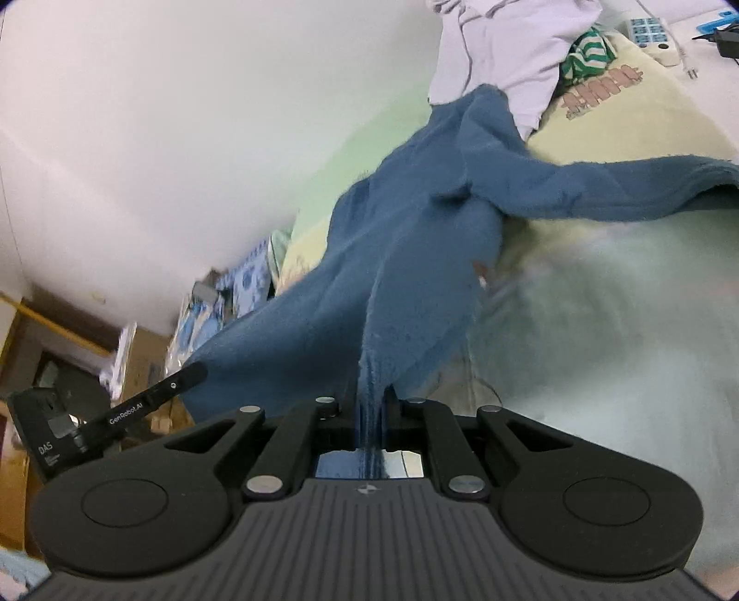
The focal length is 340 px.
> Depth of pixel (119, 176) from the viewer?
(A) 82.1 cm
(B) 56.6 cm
A
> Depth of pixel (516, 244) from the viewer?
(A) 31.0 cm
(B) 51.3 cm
A
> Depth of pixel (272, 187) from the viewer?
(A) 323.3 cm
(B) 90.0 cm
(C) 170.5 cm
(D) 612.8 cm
B
